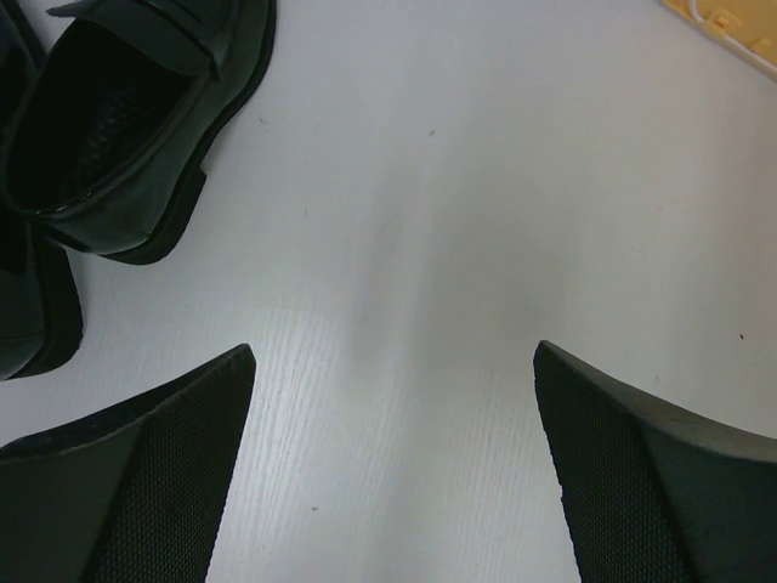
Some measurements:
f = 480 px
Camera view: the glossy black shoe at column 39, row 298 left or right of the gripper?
Left.
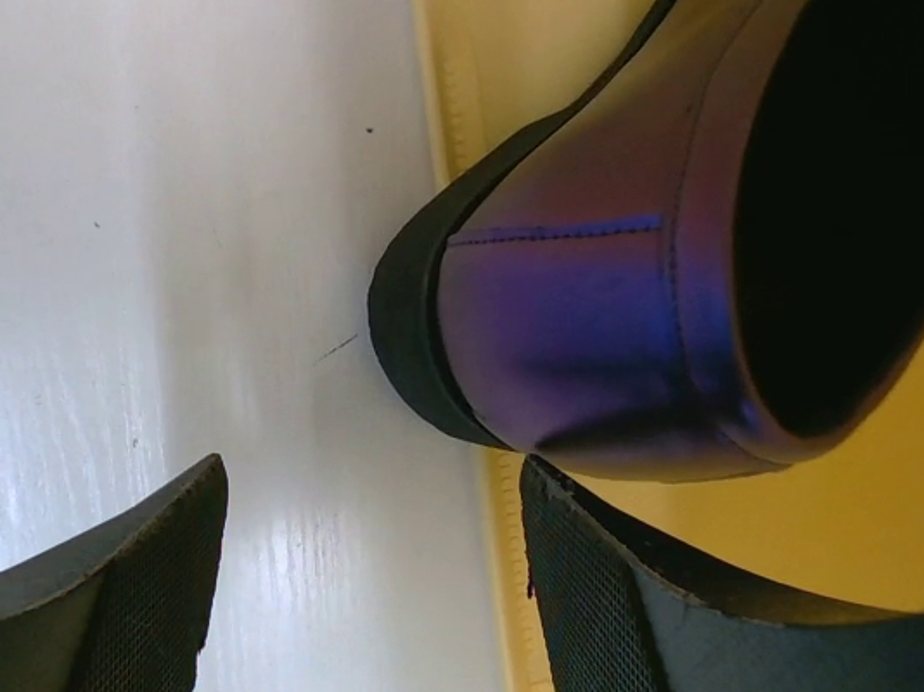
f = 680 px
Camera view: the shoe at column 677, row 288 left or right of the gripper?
Right.
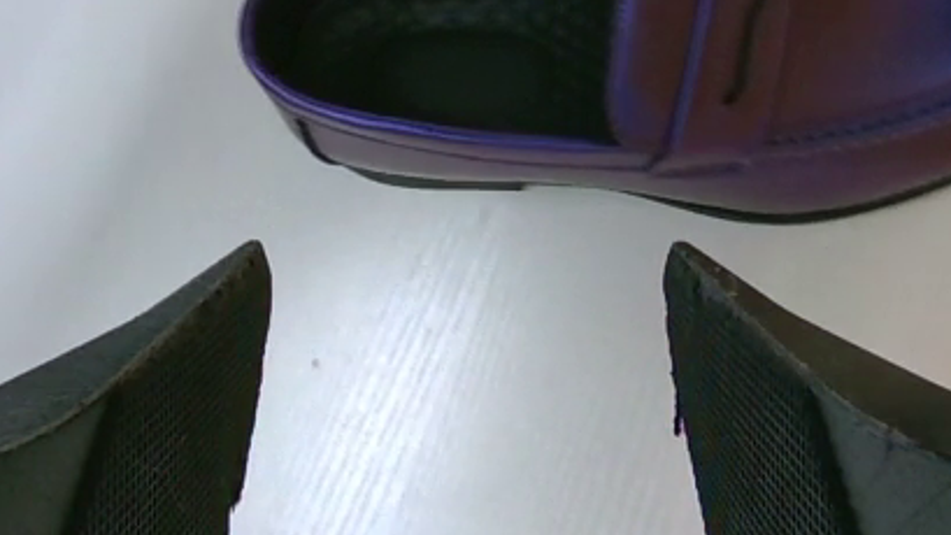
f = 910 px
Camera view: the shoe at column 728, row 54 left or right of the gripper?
Right.
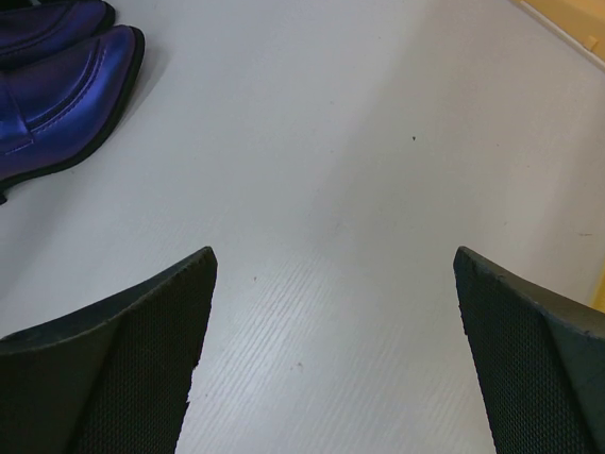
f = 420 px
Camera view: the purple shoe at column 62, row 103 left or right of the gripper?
Left.
